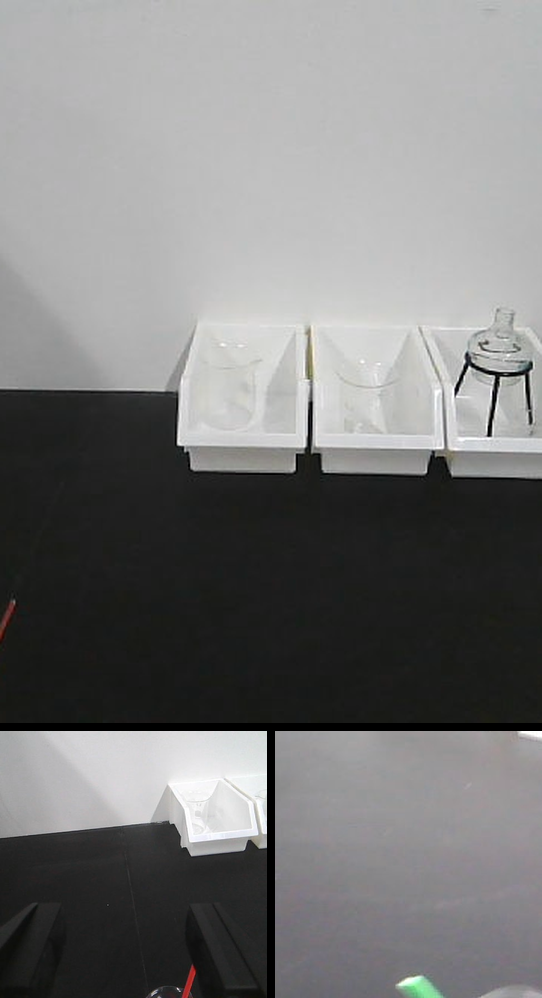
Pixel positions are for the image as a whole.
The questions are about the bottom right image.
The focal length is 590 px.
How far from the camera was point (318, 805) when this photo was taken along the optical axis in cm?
44.9

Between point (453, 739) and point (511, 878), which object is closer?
point (511, 878)

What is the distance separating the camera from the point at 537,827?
44.3cm

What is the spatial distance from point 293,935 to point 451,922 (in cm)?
9.1

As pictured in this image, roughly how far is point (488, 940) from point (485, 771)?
228 mm

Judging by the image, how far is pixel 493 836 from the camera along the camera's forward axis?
42.9 cm

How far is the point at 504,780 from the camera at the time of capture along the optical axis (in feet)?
1.666

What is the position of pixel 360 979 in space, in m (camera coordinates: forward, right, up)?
(0.296, -0.024, -0.058)

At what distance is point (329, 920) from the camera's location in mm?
335

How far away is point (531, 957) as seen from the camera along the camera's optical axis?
1.048 ft

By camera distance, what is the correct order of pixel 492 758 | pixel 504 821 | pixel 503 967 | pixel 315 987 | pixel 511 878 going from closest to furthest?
pixel 315 987, pixel 503 967, pixel 511 878, pixel 504 821, pixel 492 758

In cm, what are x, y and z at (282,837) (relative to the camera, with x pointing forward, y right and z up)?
(40.6, -8.7, 1.8)

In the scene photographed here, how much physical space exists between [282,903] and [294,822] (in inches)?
3.79

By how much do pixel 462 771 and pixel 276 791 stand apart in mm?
162

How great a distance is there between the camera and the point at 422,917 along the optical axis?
343mm

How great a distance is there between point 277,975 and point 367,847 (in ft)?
0.441

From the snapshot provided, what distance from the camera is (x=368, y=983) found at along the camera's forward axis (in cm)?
29.5

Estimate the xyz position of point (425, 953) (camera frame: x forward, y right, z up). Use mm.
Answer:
(317, 9, -48)

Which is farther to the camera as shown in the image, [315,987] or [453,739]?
[453,739]

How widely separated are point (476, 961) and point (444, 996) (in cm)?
3.3

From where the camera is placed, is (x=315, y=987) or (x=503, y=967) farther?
(x=503, y=967)

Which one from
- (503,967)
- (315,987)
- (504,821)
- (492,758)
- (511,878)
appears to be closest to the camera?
(315,987)

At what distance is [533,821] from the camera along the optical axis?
45.0 cm
